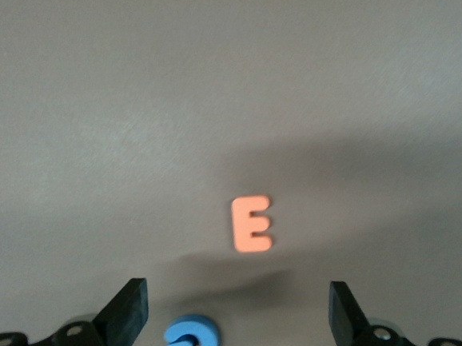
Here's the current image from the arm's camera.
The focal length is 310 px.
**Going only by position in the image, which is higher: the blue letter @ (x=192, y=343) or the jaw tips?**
The jaw tips.

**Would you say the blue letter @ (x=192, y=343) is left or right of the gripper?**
Left.

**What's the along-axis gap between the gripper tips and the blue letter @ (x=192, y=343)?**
0.8 inches.

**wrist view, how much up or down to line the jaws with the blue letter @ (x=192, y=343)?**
1.6 inches down.

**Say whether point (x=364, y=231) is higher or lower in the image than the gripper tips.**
Higher.

